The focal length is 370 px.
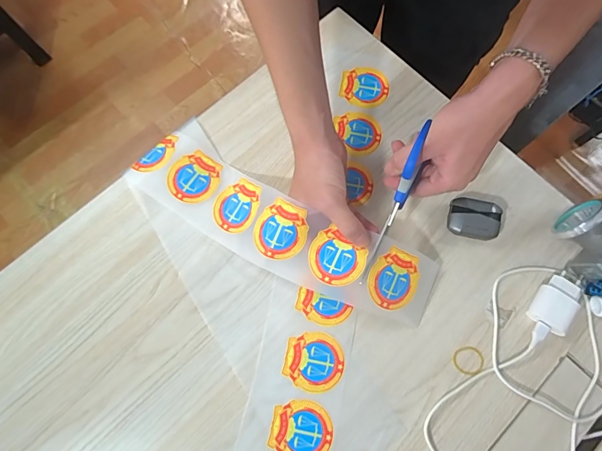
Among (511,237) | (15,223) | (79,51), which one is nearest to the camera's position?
(511,237)

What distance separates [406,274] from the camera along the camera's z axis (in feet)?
1.320

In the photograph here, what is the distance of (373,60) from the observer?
0.511 meters

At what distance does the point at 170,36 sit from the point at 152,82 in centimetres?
24.1

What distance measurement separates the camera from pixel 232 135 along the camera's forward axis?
1.588ft

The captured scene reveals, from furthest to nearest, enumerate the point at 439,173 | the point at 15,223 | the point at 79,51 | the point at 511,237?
1. the point at 79,51
2. the point at 15,223
3. the point at 511,237
4. the point at 439,173

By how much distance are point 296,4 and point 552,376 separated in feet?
1.568

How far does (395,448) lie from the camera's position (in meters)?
0.386

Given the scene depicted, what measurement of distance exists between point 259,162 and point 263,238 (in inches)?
4.40

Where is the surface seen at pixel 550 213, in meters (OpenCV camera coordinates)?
(0.310, -0.014, 0.441)

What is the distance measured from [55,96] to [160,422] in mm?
1444

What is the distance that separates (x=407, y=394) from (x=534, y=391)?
0.459 ft

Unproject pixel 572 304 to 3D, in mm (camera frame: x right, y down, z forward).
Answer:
(300, 87, 393)

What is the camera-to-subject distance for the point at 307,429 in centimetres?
39.4

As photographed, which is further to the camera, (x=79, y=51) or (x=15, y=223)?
(x=79, y=51)

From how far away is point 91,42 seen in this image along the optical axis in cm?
147.8

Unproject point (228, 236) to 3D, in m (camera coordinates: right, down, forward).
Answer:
(-0.087, 0.013, 0.446)

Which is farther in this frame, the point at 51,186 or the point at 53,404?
the point at 51,186

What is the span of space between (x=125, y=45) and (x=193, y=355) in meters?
1.491

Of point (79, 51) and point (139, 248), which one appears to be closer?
point (139, 248)

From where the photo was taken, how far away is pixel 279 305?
42.8 cm

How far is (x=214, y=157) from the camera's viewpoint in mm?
475

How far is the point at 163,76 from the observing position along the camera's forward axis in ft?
4.698
